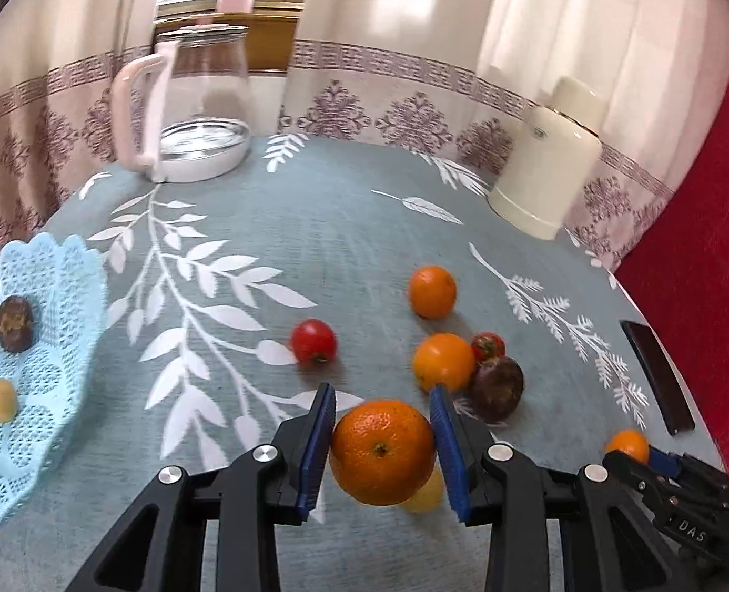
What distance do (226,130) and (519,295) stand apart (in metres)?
0.42

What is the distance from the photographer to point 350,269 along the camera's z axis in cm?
26.9

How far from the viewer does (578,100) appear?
30.8 centimetres

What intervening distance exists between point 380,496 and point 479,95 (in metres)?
0.68

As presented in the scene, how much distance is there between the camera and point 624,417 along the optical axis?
0.21 meters

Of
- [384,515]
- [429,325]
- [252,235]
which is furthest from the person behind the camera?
[252,235]

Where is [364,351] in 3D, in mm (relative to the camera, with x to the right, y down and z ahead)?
(0, 37, 215)

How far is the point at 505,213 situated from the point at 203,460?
0.47 m

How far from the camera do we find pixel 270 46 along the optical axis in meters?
0.42

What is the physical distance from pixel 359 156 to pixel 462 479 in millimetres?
466

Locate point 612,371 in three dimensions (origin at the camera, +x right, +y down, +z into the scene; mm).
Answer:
(249, 74, 249)

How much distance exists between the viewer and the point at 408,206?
372mm

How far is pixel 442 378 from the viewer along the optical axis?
0.610 ft

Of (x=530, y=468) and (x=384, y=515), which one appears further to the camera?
(x=384, y=515)

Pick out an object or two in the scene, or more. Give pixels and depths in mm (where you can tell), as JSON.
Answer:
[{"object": "dark round fruit", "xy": [497, 388], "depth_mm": 185}, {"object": "cream thermos jug", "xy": [557, 178], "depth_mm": 370}, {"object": "small yellow fruit", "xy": [428, 499], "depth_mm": 135}, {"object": "glass kettle", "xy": [194, 110]}, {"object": "blue lace basket", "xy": [63, 278]}]

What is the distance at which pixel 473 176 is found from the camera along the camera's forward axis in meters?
0.52

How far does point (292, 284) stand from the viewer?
24.2 cm
